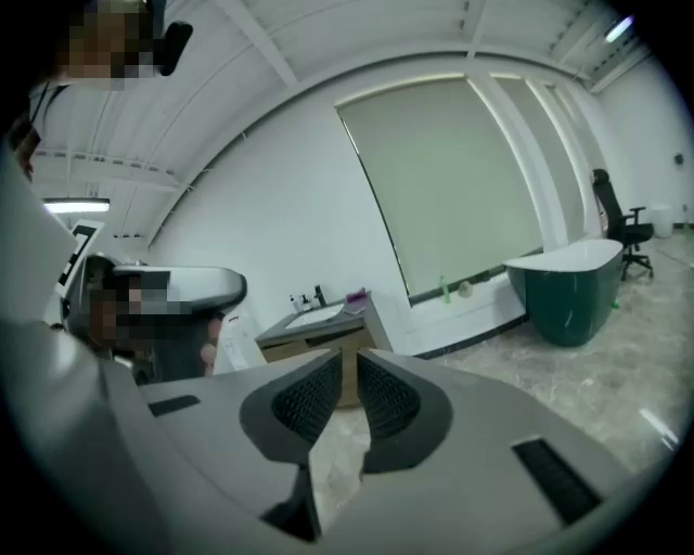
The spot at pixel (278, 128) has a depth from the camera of 126.2 centimetres.
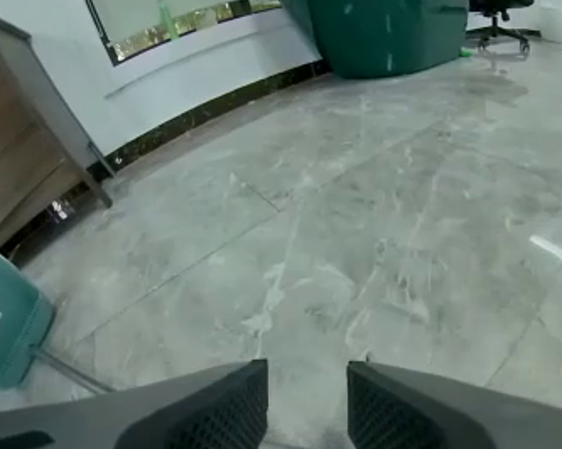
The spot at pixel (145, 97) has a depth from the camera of 110.9 centimetres.
